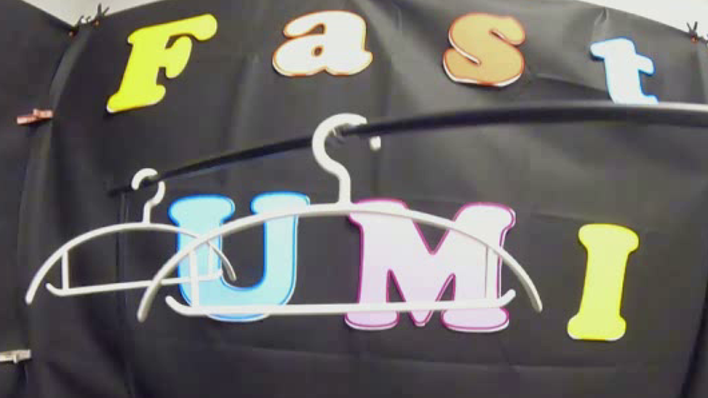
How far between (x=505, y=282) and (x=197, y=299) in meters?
0.683

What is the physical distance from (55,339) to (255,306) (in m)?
0.608

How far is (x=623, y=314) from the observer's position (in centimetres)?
82.7

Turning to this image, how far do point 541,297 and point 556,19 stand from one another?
83.5 centimetres

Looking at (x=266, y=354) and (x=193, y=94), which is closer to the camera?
(x=266, y=354)

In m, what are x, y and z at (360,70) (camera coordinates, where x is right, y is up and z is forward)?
(0.005, 0.348, 0.972)

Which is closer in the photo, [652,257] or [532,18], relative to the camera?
[652,257]

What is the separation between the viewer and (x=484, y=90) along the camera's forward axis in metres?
0.948

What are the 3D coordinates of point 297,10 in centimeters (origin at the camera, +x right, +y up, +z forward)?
(-16.0, 56.8, 101.5)

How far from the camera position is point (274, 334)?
86.8 centimetres

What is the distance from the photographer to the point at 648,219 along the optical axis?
2.851 feet

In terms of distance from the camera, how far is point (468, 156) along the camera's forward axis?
92.2cm

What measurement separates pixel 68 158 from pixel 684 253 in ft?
5.279

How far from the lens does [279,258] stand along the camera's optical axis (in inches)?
35.79

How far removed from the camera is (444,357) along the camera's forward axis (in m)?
0.830

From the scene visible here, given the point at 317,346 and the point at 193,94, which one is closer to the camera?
the point at 317,346

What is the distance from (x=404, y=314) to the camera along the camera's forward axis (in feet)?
2.807

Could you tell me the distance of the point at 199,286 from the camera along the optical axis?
0.905m

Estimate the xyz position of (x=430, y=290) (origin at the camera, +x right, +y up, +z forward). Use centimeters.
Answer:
(16.2, -21.7, 87.2)

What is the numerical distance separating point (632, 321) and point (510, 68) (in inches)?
29.57

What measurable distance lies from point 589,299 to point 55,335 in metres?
1.354
